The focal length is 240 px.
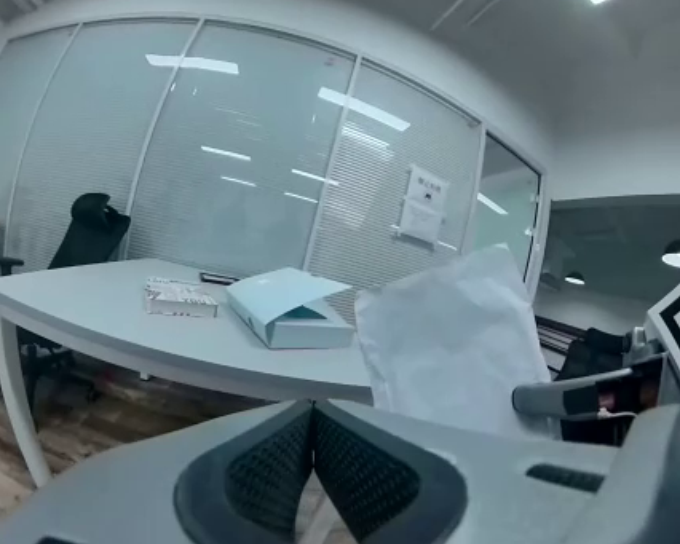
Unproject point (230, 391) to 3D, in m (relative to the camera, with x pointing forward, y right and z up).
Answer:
(0.376, -0.194, -0.217)

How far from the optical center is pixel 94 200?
845 millimetres

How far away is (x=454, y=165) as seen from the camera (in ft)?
5.482

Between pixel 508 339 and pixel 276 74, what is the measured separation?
5.686 feet

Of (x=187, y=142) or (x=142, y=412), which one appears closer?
(x=142, y=412)

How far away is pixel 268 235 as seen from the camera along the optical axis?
132.0 centimetres

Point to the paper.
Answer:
(454, 351)

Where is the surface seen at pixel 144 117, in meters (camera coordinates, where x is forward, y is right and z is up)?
(1.012, -1.111, 0.945)

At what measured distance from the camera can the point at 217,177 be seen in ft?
3.942

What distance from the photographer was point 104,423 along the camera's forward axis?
2.198ft

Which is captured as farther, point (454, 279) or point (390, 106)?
point (390, 106)

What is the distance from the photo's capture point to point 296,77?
1.272m

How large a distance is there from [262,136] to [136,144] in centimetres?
75.5

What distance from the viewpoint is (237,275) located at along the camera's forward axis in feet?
4.213

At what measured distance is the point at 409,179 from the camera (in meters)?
1.562

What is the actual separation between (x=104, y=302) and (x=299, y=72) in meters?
1.625

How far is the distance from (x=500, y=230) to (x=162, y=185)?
255.0 cm
